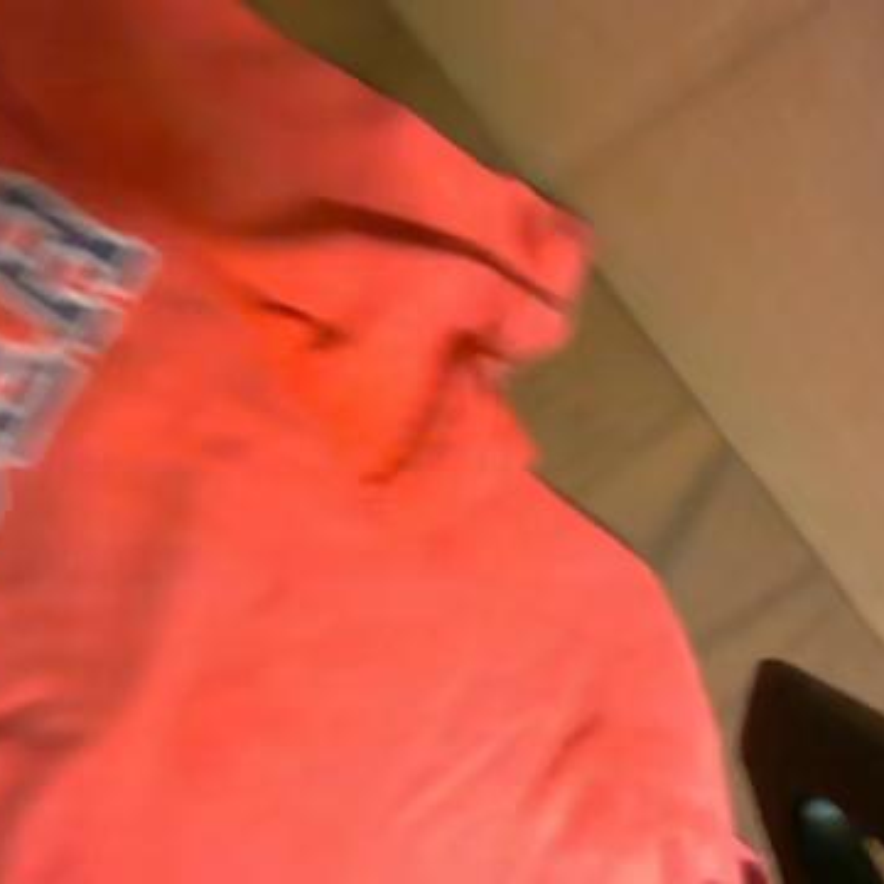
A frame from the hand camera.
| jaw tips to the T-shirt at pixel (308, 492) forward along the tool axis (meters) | 0.153 |
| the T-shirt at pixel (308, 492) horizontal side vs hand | left |
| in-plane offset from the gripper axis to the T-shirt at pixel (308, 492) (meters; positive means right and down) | -0.015, 0.050 |
